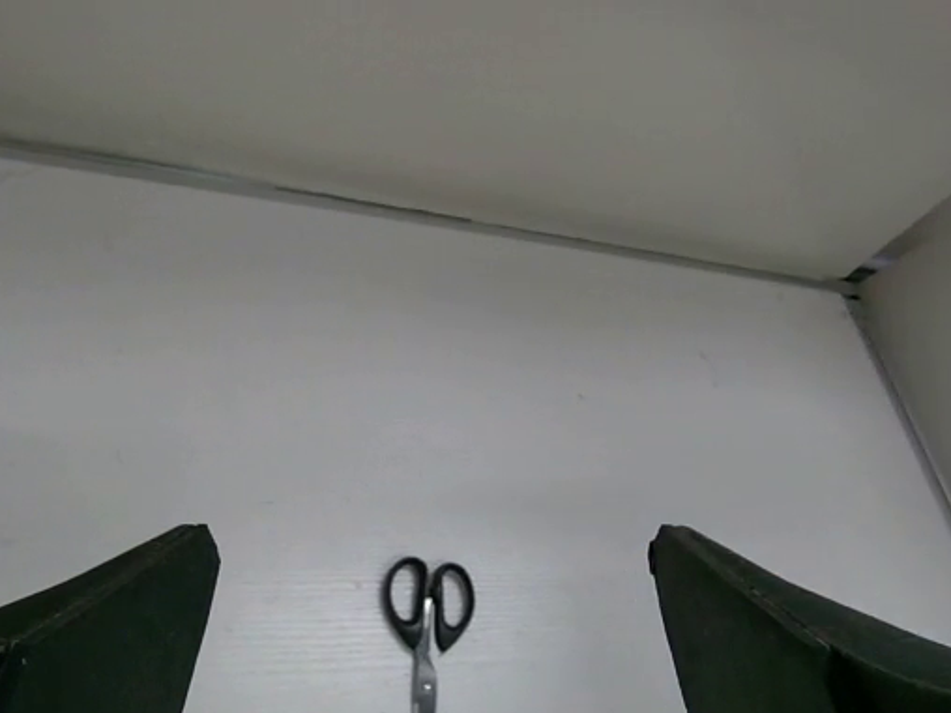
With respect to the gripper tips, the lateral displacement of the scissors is 26 mm to the left.
